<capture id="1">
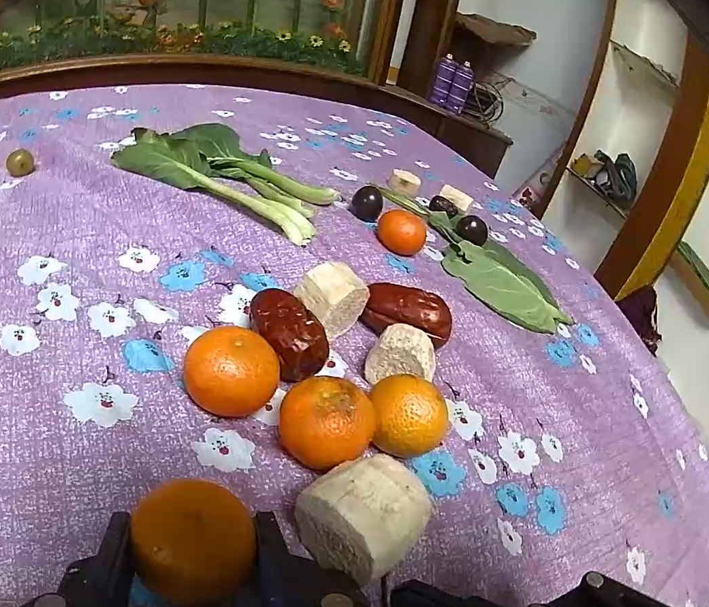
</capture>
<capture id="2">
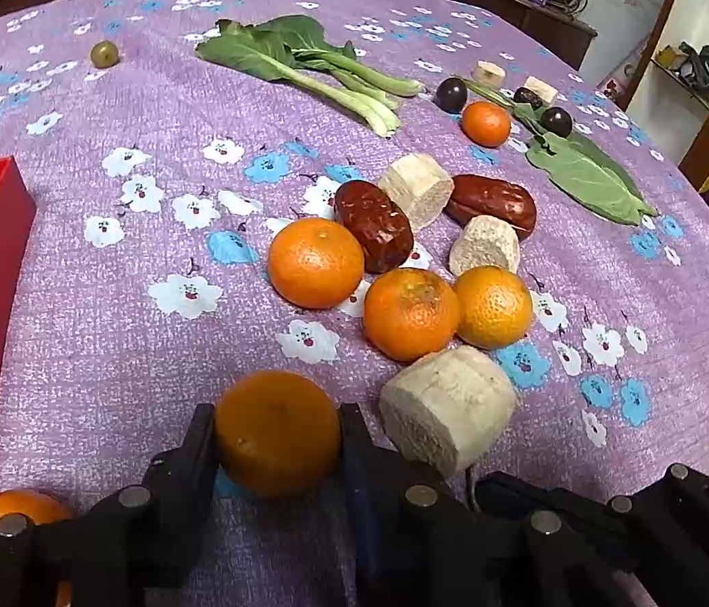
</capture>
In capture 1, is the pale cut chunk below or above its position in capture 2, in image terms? below
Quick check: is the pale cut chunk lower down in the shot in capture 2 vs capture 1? no
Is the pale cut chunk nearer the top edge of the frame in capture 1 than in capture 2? no
